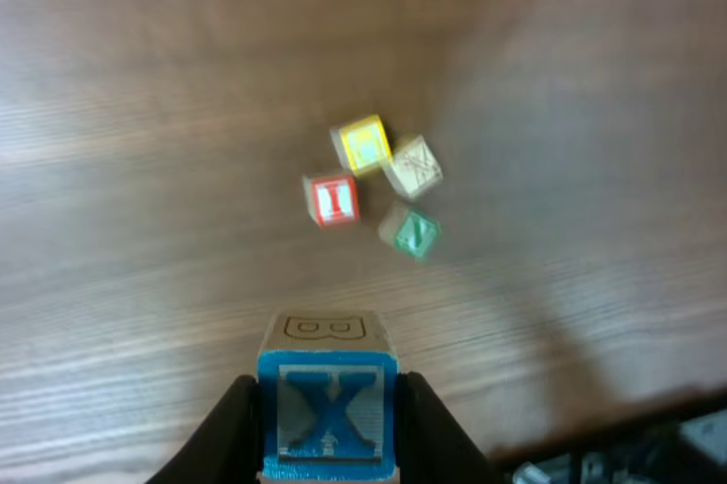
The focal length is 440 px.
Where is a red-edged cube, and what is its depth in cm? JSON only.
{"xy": [330, 190], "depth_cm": 29.5}
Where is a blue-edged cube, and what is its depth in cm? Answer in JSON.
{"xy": [326, 363], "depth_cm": 8.5}
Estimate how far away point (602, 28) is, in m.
0.337
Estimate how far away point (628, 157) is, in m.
0.374
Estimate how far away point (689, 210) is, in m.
0.405
